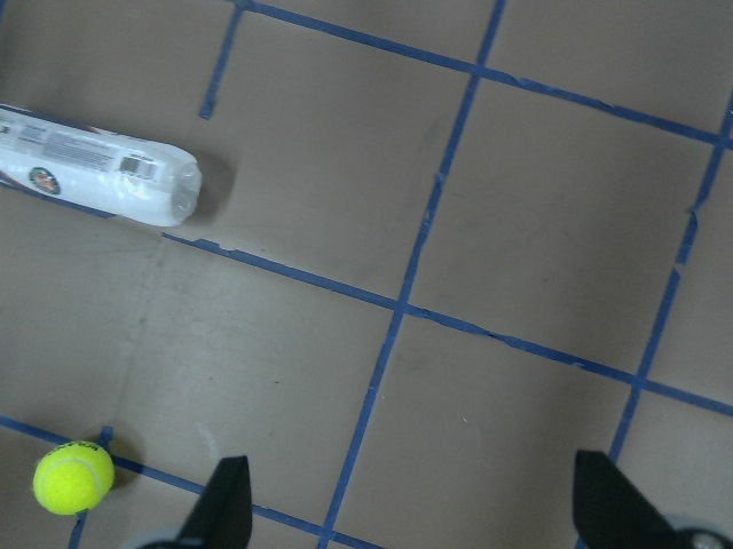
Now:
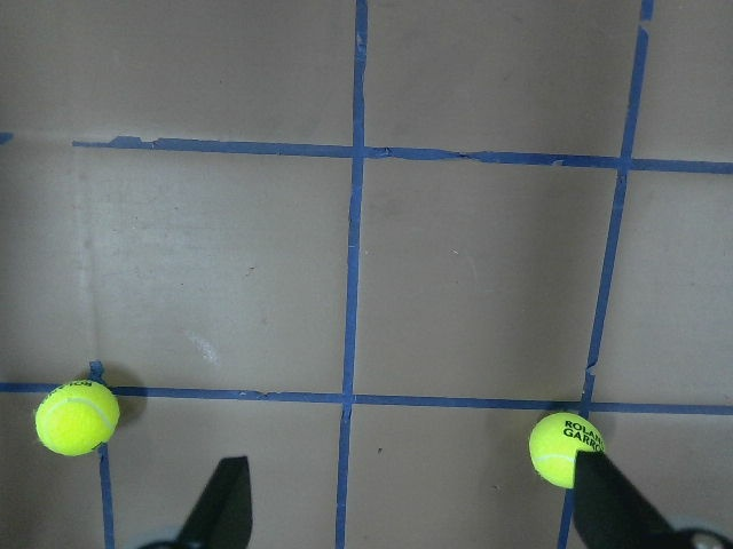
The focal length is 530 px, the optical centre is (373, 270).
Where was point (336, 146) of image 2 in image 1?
[382, 297]
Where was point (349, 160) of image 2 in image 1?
[391, 312]
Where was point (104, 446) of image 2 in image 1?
[85, 513]
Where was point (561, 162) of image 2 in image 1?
[580, 366]
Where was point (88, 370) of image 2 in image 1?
[99, 433]
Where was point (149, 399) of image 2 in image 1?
[142, 478]
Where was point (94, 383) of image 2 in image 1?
[100, 449]
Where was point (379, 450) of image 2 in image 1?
out of view
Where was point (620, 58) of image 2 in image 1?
[650, 289]
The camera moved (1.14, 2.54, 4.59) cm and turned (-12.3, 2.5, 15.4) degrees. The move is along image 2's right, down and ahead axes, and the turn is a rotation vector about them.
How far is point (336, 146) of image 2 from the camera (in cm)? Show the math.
In image 1: (382, 297)
Lens distortion: small
Corrected for the turn = (382, 297) rotated by (12.3, -2.5, -15.4) degrees = (351, 183)
Parallax in y = 183 - 146 = 37 px
Pixels from centre = 183 - 270 = -87 px
Depth = (focal length · move down - pixels from centre · move ahead) / parallax = (530 · 2.54 - (-87) · 4.59) / 37 = (1346.2 - (-399.33)) / 37 = 1745.53 / 37 = 47.2 cm
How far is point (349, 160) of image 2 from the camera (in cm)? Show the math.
In image 1: (391, 312)
Lens distortion: small
Corrected for the turn = (391, 312) rotated by (12.3, -2.5, -15.4) degrees = (363, 196)
Parallax in y = 196 - 160 = 36 px
Pixels from centre = 196 - 270 = -74 px
Depth = (focal length · move down - pixels from centre · move ahead) / parallax = (530 · 2.54 - (-74) · 4.59) / 36 = (1346.2 - (-339.66)) / 36 = 1685.86 / 36 = 46.8 cm
